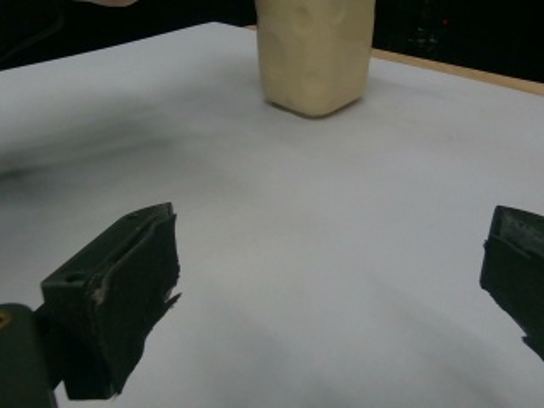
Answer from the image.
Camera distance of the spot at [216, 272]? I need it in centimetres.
19.6 centimetres
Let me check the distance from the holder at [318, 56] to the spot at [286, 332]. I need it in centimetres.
21.8 centimetres
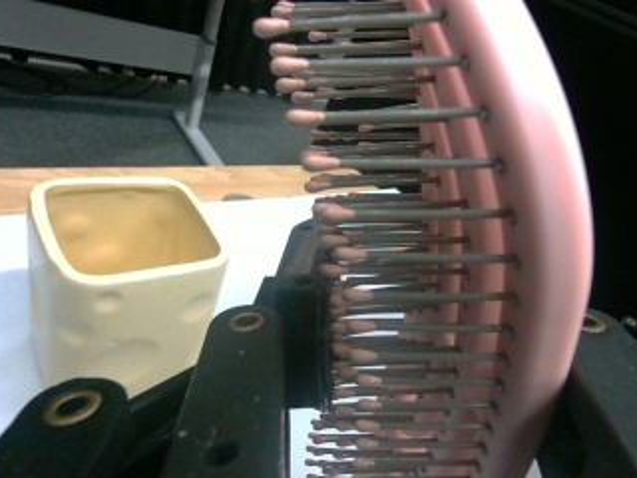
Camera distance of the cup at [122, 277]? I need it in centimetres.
19.8 centimetres
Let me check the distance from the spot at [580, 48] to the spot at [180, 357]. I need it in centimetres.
111.1 centimetres
